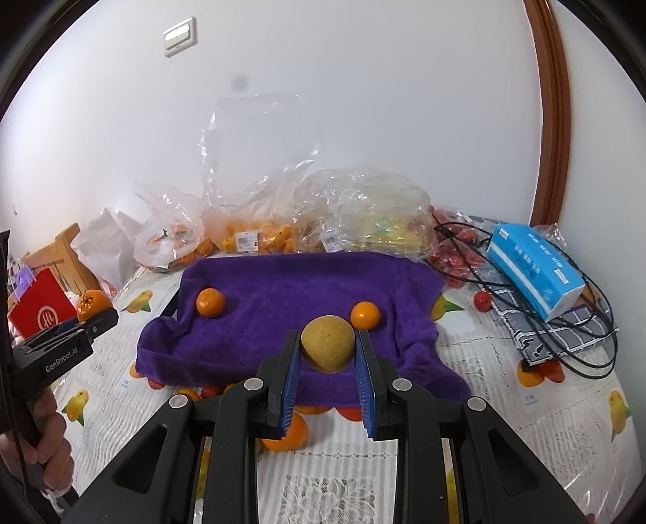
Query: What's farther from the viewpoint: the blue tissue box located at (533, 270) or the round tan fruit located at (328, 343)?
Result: the blue tissue box
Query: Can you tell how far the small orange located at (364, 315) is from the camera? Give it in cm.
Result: 27.1 cm
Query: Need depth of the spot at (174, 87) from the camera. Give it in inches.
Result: 14.1 in
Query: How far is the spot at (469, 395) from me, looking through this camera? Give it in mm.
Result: 197 mm
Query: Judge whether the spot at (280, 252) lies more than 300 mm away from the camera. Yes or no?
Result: yes
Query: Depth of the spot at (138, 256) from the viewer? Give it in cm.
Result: 38.9 cm
